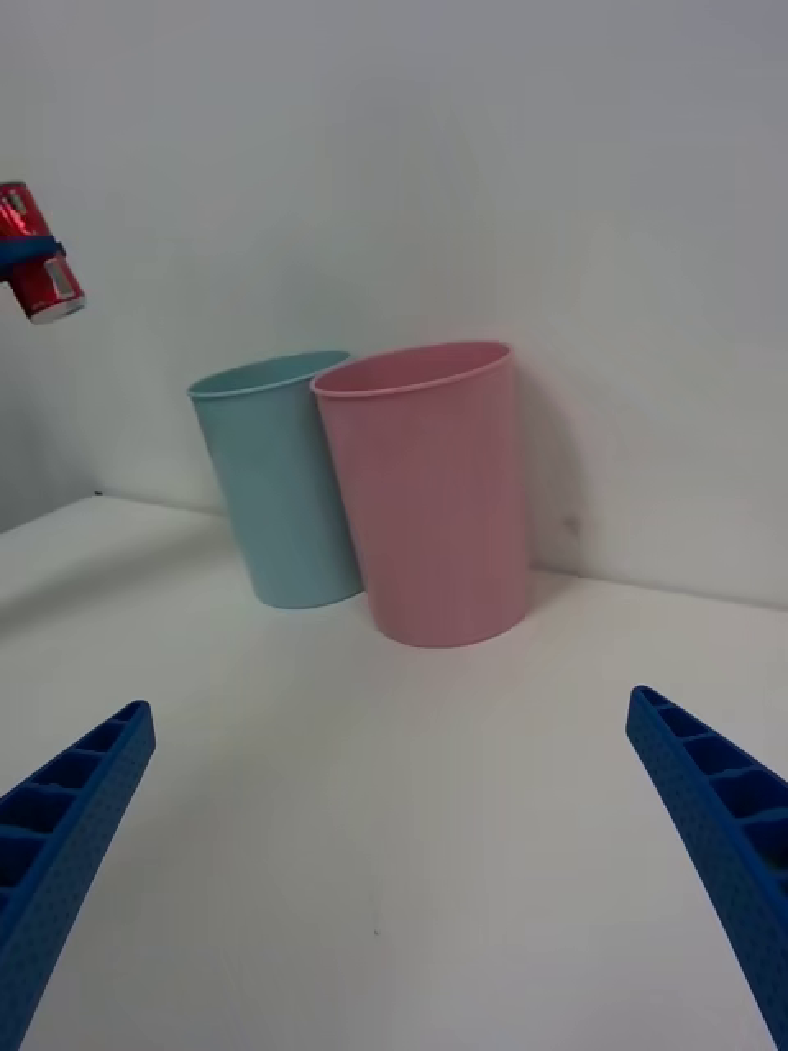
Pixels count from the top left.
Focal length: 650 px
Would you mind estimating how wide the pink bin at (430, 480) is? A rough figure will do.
Around 6 inches.

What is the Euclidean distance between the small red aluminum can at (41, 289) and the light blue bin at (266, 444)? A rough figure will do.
Around 8 inches.

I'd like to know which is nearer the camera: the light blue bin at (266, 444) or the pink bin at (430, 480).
The pink bin.

